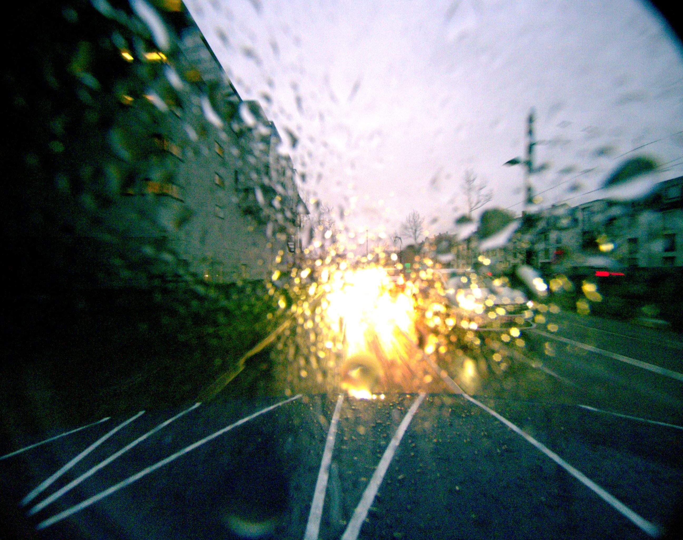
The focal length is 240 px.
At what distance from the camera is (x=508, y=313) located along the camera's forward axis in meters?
5.61

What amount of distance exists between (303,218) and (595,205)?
1962 inches

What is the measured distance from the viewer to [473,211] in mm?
16609

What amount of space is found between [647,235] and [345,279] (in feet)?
139

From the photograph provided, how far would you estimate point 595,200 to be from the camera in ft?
129

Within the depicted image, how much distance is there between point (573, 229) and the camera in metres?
42.8

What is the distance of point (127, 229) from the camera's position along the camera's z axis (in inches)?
620

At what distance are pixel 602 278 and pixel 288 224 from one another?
38692 millimetres

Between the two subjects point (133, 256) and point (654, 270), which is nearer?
point (133, 256)

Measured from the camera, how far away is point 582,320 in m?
7.14

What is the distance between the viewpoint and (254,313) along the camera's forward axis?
7.78 m

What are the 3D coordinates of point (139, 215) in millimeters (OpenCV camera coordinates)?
(-13312, -3781, 15732)

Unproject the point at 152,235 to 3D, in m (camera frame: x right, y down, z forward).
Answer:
(-12.49, -2.41, 15.74)

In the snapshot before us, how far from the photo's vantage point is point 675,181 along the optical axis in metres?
29.9

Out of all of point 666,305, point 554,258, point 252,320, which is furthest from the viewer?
point 554,258

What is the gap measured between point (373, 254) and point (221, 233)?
5055 centimetres

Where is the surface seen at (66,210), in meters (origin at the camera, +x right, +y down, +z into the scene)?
(-18.17, -4.06, 15.77)

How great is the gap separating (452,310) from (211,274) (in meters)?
20.5

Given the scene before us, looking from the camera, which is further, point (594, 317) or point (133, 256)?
point (133, 256)

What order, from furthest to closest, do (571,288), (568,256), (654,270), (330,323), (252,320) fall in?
(568,256) > (654,270) > (571,288) > (330,323) > (252,320)

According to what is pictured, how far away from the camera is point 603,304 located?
886 centimetres

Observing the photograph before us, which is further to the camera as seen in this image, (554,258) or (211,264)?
(554,258)

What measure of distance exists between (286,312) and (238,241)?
817 inches
